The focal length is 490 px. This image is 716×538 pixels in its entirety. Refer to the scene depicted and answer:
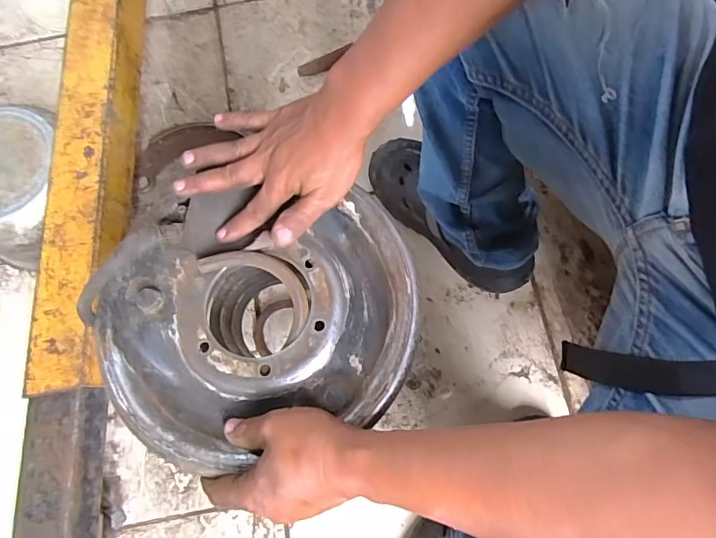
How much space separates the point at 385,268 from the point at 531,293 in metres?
0.372

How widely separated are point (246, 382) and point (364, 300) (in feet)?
0.393

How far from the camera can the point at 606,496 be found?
22.3cm

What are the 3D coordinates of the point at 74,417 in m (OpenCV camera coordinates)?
(-0.304, 0.159, 0.525)

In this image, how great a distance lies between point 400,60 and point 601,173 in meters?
0.196

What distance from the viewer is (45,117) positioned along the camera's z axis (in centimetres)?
66.2

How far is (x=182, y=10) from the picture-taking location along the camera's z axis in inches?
33.43

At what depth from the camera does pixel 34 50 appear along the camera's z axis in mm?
828

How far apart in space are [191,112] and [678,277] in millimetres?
719

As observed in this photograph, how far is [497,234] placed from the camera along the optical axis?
0.593m

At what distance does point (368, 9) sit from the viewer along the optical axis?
0.843 meters

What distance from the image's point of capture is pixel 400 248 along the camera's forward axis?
417 mm

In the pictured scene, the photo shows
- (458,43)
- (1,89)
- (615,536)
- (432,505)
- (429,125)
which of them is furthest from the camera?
(1,89)

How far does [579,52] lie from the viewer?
14.81 inches

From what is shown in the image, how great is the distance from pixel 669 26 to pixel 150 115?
2.371 ft

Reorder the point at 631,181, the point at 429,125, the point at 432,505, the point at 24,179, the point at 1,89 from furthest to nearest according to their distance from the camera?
the point at 1,89 > the point at 24,179 > the point at 429,125 > the point at 631,181 > the point at 432,505

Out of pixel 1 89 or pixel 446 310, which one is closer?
pixel 446 310

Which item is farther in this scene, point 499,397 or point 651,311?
point 499,397

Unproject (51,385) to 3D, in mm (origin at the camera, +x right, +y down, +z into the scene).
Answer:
(-332, 126, 529)

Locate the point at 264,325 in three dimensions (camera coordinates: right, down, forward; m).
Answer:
(-0.135, 0.081, 0.704)

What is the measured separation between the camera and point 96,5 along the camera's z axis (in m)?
0.647

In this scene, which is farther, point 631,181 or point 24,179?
point 24,179

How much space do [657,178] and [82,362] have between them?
0.581 m
